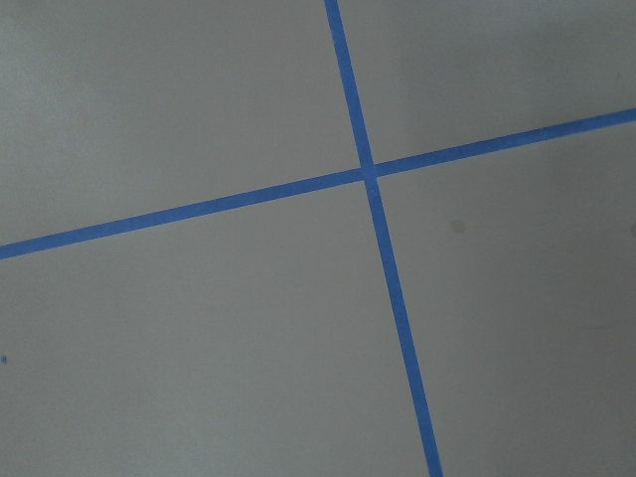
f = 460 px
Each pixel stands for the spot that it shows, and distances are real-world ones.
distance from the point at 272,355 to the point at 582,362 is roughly 235 mm
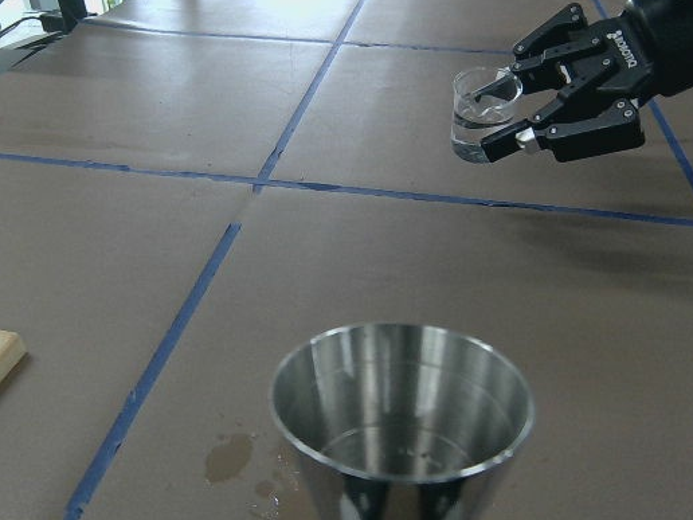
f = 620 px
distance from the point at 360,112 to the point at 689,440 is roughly 479 mm
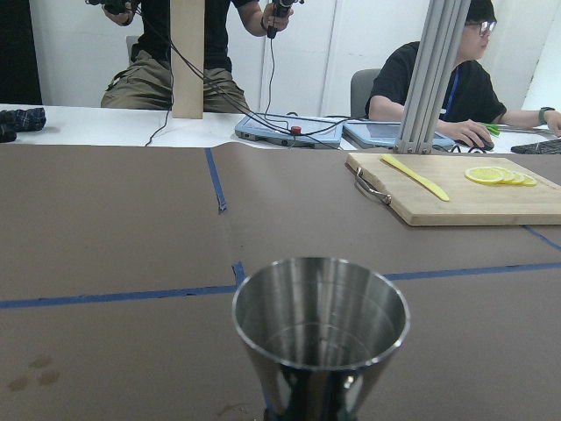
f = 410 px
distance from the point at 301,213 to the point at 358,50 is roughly 2413 mm
